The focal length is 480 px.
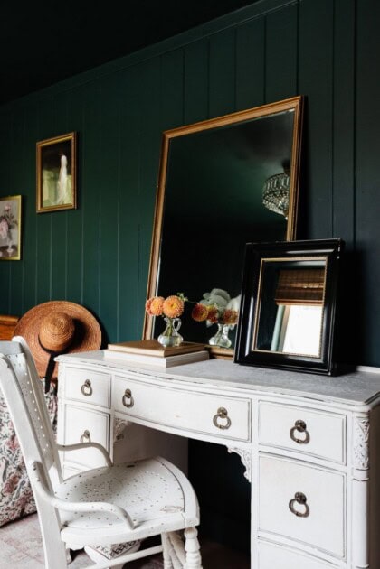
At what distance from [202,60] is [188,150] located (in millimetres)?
461

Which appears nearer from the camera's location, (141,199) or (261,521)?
(261,521)

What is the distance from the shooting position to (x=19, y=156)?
3465 mm

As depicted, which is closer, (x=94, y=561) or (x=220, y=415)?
(x=220, y=415)

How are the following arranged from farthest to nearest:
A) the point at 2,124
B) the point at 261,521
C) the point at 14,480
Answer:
the point at 2,124
the point at 14,480
the point at 261,521

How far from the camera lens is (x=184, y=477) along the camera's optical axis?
5.59 feet

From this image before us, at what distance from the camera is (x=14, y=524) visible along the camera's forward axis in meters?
2.41

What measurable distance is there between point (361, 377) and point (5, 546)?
1770 mm

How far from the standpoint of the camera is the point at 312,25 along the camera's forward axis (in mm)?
2049

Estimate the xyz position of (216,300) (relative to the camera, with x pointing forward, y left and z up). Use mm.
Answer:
(2221, -124, -74)

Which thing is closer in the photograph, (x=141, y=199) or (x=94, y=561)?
(x=94, y=561)

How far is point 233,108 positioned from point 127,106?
30.4 inches

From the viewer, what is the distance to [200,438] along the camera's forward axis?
169 cm

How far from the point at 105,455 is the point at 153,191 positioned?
142 centimetres

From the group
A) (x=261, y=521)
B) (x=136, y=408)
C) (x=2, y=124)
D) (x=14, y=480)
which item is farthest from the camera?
(x=2, y=124)

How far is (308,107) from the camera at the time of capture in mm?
2059

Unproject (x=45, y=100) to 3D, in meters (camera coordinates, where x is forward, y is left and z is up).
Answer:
(3.28, 0.99, 1.26)

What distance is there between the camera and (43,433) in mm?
1615

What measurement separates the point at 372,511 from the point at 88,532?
0.83 metres

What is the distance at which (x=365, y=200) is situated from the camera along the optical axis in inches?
74.9

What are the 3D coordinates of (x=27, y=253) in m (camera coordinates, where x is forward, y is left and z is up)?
(3.39, 1.15, 0.22)

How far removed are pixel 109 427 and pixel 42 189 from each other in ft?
6.26

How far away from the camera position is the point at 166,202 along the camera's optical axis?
2.49m
